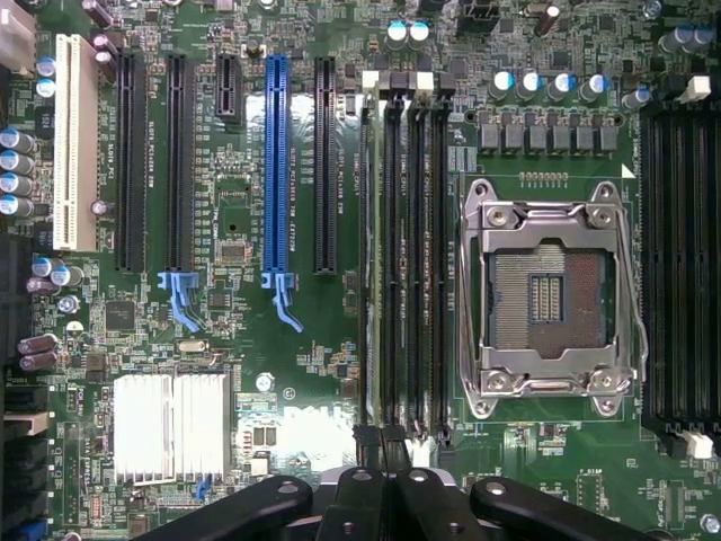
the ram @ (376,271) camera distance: 19.1 centimetres
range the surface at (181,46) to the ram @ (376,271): 13.0 centimetres
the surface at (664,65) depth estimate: 19.9 centimetres
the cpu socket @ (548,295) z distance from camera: 19.2 centimetres
